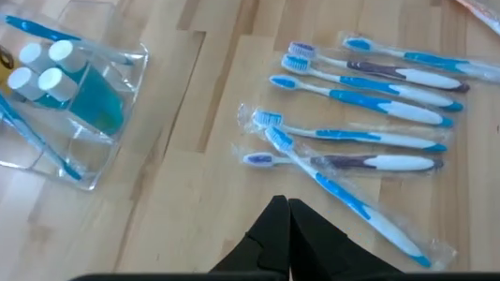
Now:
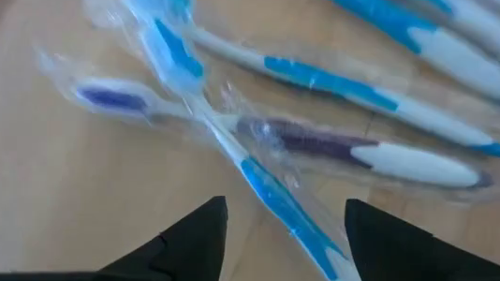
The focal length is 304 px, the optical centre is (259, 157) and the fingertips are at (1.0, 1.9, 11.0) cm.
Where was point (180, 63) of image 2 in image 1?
[283, 140]
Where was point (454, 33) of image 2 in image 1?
[401, 100]
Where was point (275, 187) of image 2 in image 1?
[331, 185]
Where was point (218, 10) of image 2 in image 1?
[292, 117]
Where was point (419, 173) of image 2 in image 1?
[401, 166]
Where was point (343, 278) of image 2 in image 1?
[373, 217]
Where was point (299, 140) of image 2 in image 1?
[339, 162]
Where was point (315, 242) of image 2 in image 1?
[356, 205]
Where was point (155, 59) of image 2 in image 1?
[273, 140]
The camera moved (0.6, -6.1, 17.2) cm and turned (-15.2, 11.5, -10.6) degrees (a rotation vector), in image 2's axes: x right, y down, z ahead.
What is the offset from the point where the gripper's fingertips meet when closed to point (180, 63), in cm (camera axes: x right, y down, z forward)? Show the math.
In image 1: (283, 140)
Lens distortion: small
With the camera's turn undone = (283, 140) rotated by (15.2, -11.5, 10.6) degrees = (232, 55)
Parallax in x = 232 - 180 = 52 px
Pixels from centre = 232 - 259 = -27 px
Depth = (focal length · move right - pixels from centre · move ahead) / parallax = (304 · 0.6 - (-27) · 17.2) / 52 = (182.4 - (-464.4)) / 52 = 646.8 / 52 = 12.4 cm
Right of the camera = (x - centre x) · depth / focal length = (180 - 259) · 12.4 / 304 = -3.2 cm
Down from the camera = (y - centre y) · depth / focal length = (63 - 157) · 12.4 / 304 = -3.8 cm
Offset = (right, down, depth) - fingertips = (-3.2, -3.8, 12.4) - (1.0, 1.9, 11.0) = (-4.2, -5.7, 1.4) cm
Between the fingers? no
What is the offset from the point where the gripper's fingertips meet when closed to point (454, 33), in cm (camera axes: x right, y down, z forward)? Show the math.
In image 1: (401, 100)
Lens distortion: small
With the camera's turn undone = (401, 100) rotated by (15.2, -11.5, 10.6) degrees = (355, 41)
Parallax in x = 355 - 454 = -99 px
Pixels from centre = 355 - 259 = 96 px
Depth = (focal length · move right - pixels from centre · move ahead) / parallax = (304 · 0.6 - 96 · 17.2) / (-99) = (182.4 - 1651.2) / (-99) = -1468.8 / (-99) = 14.8 cm
Right of the camera = (x - centre x) · depth / focal length = (454 - 259) · 14.8 / 304 = 9.5 cm
Down from the camera = (y - centre y) · depth / focal length = (33 - 157) · 14.8 / 304 = -6.0 cm
Offset = (right, down, depth) - fingertips = (9.5, -6.0, 14.8) - (1.0, 1.9, 11.0) = (8.5, -7.9, 3.8) cm
Between the fingers? no
